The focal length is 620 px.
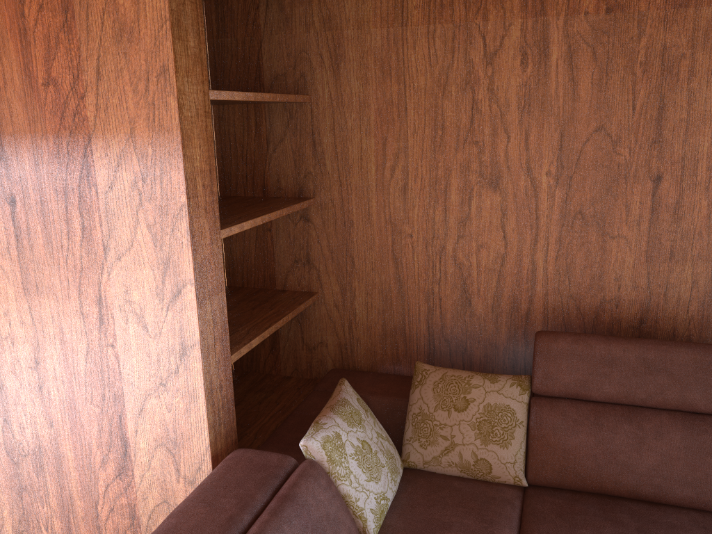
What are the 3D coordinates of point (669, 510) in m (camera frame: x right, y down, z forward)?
(0.90, 0.71, 1.82)

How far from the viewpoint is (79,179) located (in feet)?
5.43

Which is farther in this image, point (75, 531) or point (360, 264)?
point (360, 264)

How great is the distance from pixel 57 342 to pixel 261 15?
134cm

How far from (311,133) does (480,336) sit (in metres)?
0.99

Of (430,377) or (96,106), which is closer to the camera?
(96,106)

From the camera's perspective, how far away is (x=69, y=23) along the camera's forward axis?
1.55m

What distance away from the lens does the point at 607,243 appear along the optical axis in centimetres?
208

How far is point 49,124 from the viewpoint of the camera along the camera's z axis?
1642 millimetres

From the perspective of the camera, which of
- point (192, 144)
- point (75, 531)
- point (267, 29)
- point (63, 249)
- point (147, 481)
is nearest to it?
point (192, 144)

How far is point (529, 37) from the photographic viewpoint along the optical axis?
2.00 m

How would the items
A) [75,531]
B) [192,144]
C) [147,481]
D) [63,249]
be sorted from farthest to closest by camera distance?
[75,531], [147,481], [63,249], [192,144]

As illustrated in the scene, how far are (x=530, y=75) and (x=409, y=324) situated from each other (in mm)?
991

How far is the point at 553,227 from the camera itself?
2.12 meters

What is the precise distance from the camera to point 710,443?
183cm

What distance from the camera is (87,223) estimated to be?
5.52 ft

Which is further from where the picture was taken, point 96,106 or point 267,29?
point 267,29

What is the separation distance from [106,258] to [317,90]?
1003 mm

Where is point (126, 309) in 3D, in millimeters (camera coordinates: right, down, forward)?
(-667, 107, 1713)

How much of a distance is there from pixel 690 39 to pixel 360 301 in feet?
4.63

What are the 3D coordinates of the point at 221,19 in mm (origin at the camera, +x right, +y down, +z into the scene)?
(-542, -942, 2310)

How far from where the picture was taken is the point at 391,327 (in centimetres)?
240

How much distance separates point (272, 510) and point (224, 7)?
178 centimetres
